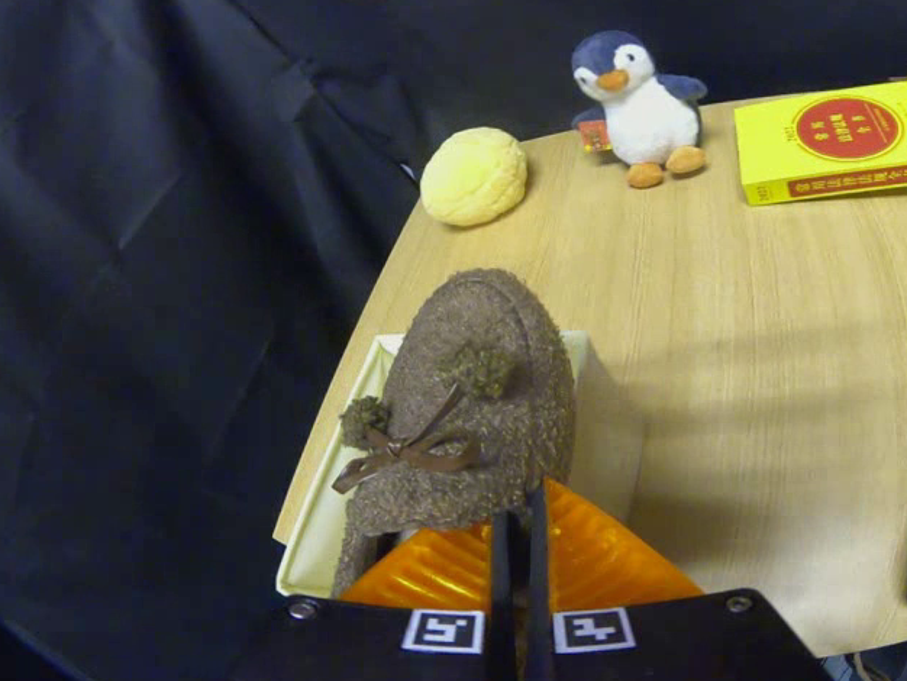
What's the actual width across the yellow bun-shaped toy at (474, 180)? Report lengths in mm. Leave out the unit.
150
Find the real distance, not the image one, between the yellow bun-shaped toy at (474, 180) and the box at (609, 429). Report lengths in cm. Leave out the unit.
44.7
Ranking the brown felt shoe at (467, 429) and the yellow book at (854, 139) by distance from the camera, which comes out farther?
yellow book
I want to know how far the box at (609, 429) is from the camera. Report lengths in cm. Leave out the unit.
29.9
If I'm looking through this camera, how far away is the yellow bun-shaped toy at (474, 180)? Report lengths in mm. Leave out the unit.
628
